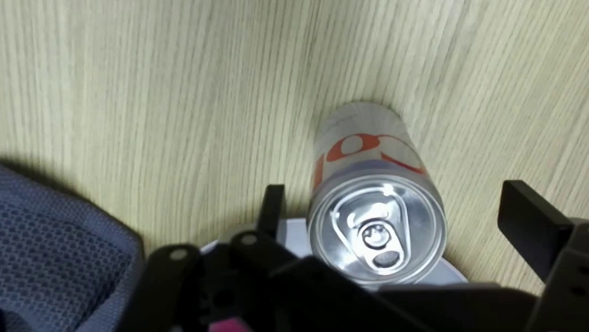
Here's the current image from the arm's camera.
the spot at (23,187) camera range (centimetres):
27.0
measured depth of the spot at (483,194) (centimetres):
26.2
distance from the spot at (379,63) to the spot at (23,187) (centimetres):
24.1
